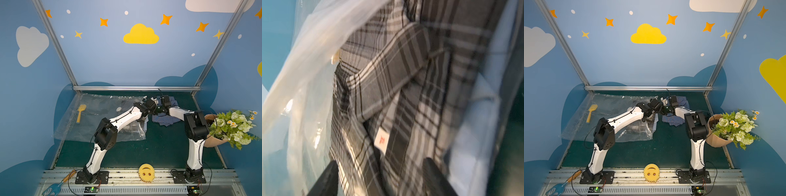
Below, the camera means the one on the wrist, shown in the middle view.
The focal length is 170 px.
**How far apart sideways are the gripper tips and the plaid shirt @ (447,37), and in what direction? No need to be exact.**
Looks like 5 centimetres to the right.

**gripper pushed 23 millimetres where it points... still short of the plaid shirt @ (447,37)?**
Yes.

